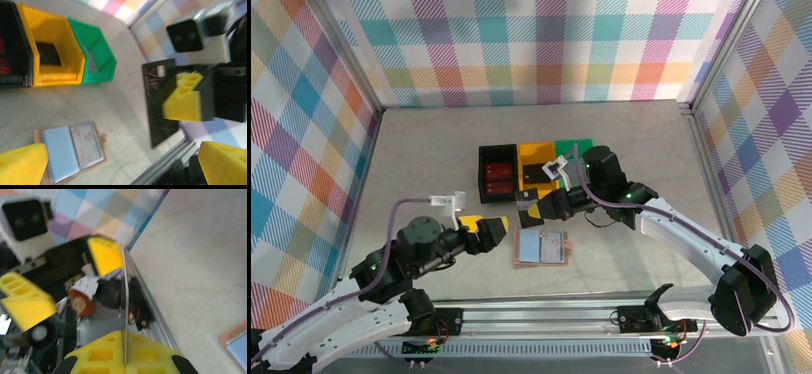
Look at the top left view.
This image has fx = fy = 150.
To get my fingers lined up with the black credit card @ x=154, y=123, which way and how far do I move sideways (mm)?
right by 32
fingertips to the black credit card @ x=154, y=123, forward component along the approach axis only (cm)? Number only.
5.3
